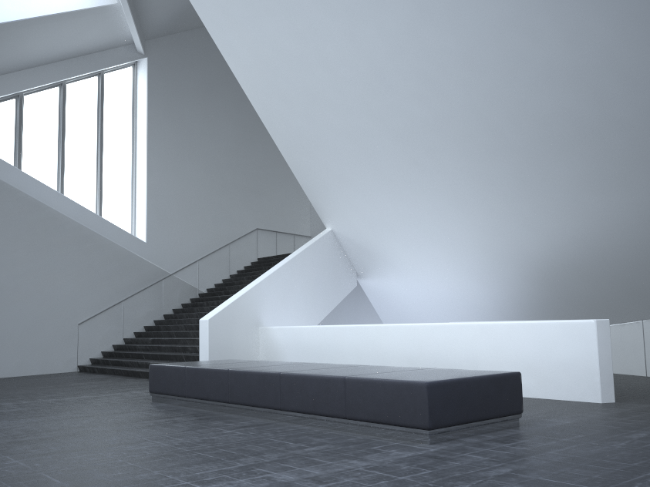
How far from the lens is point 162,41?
22.2m

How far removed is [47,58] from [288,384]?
561 inches

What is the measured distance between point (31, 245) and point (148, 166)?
4695 mm

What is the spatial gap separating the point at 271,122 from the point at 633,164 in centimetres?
864

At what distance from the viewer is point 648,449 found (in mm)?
5710

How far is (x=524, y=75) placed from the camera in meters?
9.79

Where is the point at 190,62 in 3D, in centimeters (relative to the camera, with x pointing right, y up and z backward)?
(-454, 609, -2314)

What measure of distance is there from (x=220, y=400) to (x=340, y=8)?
6536mm

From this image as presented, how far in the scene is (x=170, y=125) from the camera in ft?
72.7

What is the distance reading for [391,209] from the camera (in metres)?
15.7

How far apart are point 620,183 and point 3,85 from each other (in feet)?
48.9

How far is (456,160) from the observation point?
12538 millimetres

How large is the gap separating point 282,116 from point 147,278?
8002 millimetres

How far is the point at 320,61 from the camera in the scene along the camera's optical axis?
42.0 feet

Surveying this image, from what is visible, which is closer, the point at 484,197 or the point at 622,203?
the point at 622,203

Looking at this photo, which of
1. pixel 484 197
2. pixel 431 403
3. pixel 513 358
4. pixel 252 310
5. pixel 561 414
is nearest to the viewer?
pixel 431 403

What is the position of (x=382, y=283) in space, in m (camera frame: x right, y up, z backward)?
(1.65, -1.17, -19.66)

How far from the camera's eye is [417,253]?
16.6 meters

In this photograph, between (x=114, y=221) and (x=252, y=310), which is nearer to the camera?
(x=252, y=310)

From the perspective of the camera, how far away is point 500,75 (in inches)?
398

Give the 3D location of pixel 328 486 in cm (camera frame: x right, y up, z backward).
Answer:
(2, -169, -475)

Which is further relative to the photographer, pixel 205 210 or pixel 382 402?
pixel 205 210

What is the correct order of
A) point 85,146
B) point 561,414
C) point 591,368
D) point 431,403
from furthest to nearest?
point 85,146, point 591,368, point 561,414, point 431,403
